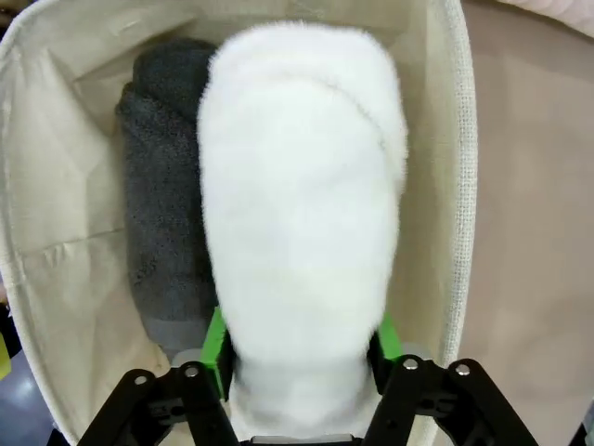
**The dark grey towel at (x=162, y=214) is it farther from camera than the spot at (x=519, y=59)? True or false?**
false

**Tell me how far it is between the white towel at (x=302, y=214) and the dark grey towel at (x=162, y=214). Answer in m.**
0.10 m

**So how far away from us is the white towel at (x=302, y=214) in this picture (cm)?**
It's about 10 cm away.

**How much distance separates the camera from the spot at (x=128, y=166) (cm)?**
Around 18 cm.

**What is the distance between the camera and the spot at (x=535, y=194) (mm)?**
Its depth is about 234 mm.

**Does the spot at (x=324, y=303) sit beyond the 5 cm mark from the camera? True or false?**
true

